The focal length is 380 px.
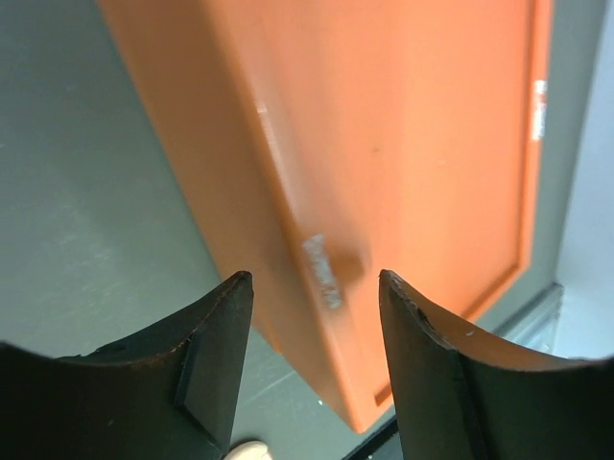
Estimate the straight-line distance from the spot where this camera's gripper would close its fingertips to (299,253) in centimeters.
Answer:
2.8

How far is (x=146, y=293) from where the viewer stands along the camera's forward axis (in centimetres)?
25.4

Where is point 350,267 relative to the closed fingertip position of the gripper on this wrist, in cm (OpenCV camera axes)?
(1.4, -0.5, -0.5)

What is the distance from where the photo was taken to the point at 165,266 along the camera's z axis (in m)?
0.257

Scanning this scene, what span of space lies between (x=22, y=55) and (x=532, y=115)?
0.254m

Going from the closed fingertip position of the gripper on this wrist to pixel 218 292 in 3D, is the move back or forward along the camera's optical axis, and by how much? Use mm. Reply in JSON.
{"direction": "back", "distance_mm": 33}

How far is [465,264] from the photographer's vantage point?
202mm

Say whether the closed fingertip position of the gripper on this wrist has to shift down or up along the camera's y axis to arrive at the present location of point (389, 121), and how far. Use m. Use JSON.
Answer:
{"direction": "up", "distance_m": 0.058}

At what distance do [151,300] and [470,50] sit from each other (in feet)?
0.783

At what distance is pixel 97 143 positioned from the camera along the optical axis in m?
0.210

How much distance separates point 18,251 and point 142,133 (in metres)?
0.094

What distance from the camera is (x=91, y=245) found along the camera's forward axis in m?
0.225

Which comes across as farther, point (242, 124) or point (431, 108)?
point (431, 108)

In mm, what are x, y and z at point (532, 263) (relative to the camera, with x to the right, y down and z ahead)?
(388, 57, 653)

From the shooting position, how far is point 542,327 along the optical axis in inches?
29.92

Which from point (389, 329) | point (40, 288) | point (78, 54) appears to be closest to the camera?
point (389, 329)

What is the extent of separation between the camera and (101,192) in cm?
21.9

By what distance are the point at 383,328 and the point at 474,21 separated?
0.123 metres

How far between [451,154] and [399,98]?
44 mm

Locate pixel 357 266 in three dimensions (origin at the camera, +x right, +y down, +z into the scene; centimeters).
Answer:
(1.8, 1.4, 14.6)

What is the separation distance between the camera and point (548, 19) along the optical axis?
0.551 ft

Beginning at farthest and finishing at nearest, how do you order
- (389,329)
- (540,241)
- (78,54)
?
(540,241), (78,54), (389,329)

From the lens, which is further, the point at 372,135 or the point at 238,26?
the point at 372,135

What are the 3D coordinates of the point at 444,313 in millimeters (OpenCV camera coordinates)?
(35, 22, 98)

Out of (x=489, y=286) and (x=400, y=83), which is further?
(x=489, y=286)

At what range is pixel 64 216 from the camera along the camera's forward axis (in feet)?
0.694

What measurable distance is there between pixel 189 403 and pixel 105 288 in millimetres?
193
